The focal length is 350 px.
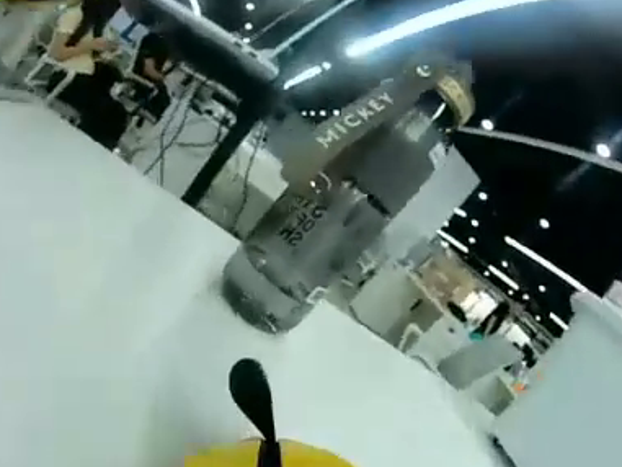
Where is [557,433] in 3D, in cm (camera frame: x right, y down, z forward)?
(36.3, 26.5, 33.6)

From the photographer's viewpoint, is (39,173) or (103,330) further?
(39,173)

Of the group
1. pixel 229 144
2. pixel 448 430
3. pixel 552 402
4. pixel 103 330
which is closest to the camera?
pixel 103 330

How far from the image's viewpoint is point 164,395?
12.0 centimetres

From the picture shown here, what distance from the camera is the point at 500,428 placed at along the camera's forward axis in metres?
0.426

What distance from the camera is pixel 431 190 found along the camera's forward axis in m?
4.755

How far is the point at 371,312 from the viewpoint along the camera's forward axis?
11.858ft

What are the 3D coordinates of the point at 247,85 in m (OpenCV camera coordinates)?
(-0.094, -0.232, 0.497)

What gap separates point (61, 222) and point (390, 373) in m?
0.352

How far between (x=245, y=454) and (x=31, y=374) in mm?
77

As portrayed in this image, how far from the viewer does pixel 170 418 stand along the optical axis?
0.112 metres

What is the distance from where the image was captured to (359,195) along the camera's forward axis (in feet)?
0.662

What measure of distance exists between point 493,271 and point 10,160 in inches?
229.00

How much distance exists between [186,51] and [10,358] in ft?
1.628

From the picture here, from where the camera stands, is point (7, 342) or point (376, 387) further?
point (376, 387)

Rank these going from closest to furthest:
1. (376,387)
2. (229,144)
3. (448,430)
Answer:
(376,387) < (448,430) < (229,144)

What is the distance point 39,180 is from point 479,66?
12.579ft

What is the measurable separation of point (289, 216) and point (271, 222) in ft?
0.052

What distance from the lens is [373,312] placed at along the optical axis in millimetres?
3612

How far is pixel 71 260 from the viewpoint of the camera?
0.471ft

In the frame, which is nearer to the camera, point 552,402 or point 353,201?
point 353,201

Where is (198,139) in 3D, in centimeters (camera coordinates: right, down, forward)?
(-54.8, -47.9, 161.2)

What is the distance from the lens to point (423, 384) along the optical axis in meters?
0.419
